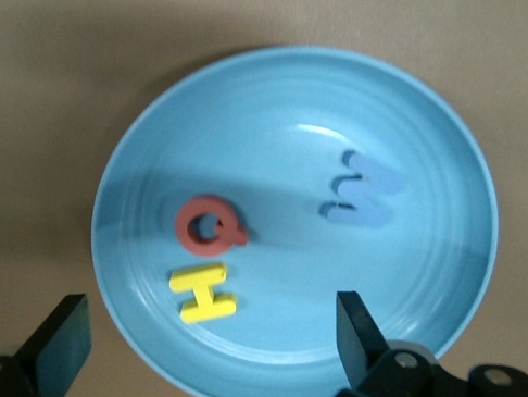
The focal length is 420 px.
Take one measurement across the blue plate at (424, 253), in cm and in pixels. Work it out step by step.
True size ≈ 19.4 cm
Edge pixels: (91, 225), (498, 225)
Apparent size = 498 - 91 = 407 px
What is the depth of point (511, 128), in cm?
21.4
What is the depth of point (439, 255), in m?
0.221
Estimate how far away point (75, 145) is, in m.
0.216
